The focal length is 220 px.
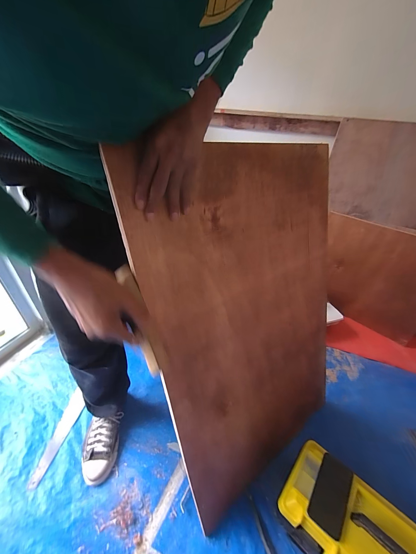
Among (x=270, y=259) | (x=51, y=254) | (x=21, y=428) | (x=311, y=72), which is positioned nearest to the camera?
(x=51, y=254)

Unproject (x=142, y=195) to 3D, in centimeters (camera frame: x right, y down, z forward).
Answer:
(-9.9, -12.4, 34.2)

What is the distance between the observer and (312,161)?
586 millimetres

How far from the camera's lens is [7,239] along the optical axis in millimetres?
274

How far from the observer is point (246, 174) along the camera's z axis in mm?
470

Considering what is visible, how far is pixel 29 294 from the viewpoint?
95.1 cm

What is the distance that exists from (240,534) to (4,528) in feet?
2.025

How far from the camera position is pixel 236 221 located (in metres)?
0.475

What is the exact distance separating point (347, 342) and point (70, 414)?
1266mm

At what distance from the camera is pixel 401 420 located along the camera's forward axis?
2.808 ft

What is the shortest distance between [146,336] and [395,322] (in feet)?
4.171

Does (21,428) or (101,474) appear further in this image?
(21,428)

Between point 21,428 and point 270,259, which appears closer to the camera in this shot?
point 270,259

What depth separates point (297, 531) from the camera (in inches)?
21.47

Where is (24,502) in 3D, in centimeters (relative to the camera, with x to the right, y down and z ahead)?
(-51.4, 63.1, 62.9)

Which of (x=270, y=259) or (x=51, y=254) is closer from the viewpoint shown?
(x=51, y=254)

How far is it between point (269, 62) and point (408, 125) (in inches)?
25.31

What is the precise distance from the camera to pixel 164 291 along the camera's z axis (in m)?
0.407

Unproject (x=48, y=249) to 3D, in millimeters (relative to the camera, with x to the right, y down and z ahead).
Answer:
(-216, -37, 305)

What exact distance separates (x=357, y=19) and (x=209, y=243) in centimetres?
99.0

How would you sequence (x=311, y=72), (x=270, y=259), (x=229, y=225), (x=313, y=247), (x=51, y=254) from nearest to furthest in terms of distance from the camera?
(x=51, y=254) < (x=229, y=225) < (x=270, y=259) < (x=313, y=247) < (x=311, y=72)

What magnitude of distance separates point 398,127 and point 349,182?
0.252m

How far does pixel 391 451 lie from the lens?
0.780 meters
